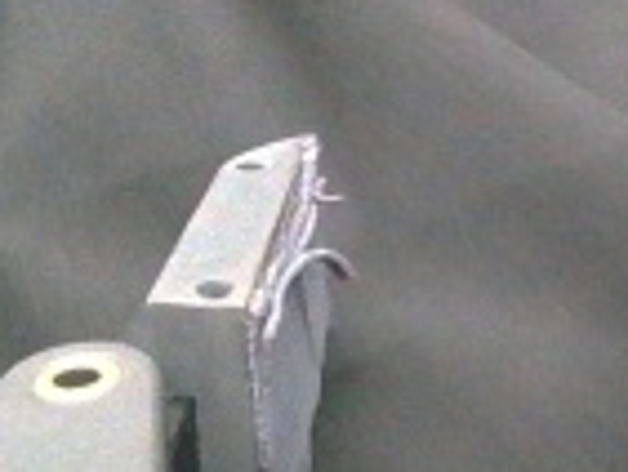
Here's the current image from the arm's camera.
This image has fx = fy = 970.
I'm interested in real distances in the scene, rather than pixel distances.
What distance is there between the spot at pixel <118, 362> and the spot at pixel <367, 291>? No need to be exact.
8 cm
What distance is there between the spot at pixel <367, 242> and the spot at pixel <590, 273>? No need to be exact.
3 cm
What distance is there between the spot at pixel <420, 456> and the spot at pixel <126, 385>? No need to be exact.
7 cm
